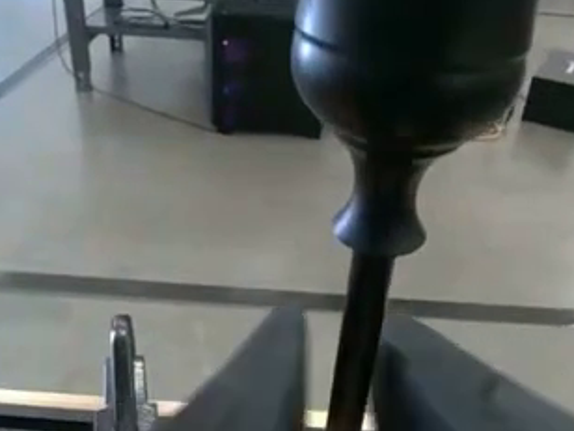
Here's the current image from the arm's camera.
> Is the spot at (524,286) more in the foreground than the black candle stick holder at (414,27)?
no
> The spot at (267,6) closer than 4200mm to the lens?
yes
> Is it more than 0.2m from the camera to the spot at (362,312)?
no
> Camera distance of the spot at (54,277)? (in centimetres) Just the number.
166.2
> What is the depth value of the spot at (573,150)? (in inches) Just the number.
100.1
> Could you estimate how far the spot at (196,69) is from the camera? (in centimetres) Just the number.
312.1
